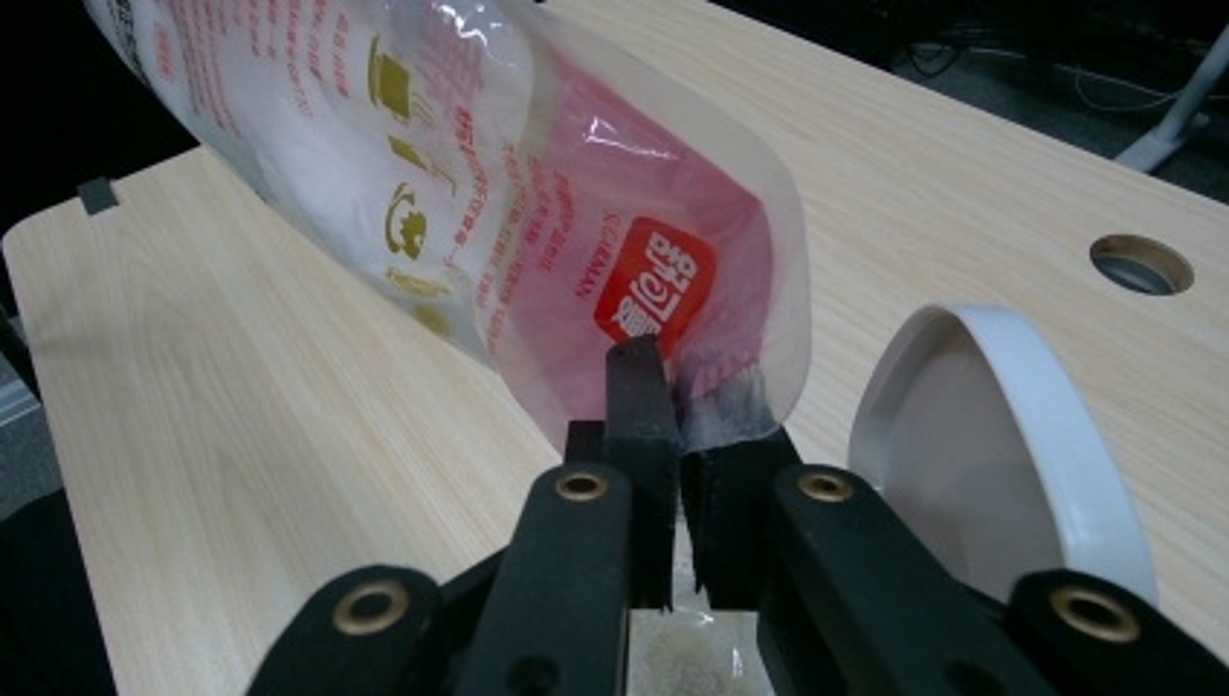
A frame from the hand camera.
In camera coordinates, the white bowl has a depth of 12.2 cm.
